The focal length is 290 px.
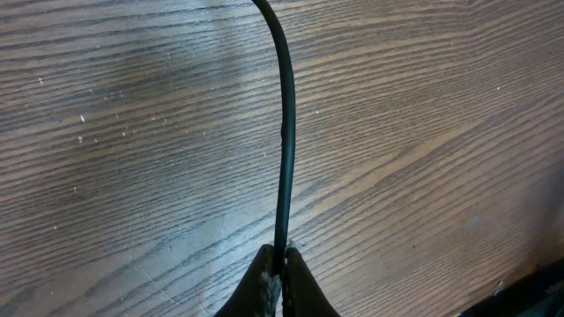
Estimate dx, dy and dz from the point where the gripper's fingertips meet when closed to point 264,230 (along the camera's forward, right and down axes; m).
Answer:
(0.099, -0.011, 0.015)

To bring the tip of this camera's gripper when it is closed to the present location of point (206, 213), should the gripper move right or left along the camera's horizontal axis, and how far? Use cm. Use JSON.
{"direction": "left", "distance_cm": 4.6}

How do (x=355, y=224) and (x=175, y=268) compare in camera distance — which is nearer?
(x=175, y=268)

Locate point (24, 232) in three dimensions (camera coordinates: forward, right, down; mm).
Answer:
(148, -135, 38)

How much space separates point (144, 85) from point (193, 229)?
0.089 meters

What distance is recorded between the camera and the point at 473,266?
0.925 ft

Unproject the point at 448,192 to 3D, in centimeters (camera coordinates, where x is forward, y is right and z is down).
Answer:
(24.1, 14.0, 2.8)

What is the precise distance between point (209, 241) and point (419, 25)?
199mm

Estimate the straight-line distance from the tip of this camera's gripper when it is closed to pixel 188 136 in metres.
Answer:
0.097

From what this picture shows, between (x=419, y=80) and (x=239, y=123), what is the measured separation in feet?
0.430

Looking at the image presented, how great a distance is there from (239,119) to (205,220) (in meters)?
0.067

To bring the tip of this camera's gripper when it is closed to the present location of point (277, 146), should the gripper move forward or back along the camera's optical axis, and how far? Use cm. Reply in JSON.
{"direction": "forward", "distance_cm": 8.5}

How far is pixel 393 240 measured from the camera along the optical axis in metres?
0.236

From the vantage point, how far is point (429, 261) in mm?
258

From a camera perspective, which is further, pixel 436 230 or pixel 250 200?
pixel 436 230

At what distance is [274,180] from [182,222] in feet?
0.203

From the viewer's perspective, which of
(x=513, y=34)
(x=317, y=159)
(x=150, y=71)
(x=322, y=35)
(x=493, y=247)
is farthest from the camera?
(x=493, y=247)

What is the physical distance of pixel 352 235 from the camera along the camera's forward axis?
0.724 feet

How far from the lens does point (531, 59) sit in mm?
230

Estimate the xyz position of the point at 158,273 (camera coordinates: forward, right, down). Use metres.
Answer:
(0.178, -0.078, 0.072)

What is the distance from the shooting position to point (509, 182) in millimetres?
264

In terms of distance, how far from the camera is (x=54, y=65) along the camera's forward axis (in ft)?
0.437

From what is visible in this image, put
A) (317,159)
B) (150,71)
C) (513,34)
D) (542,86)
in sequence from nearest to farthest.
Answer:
(150,71)
(317,159)
(513,34)
(542,86)

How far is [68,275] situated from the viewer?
0.161 m

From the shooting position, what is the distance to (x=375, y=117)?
198 mm

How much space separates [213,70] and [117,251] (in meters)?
0.119

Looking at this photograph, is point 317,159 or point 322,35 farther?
point 317,159
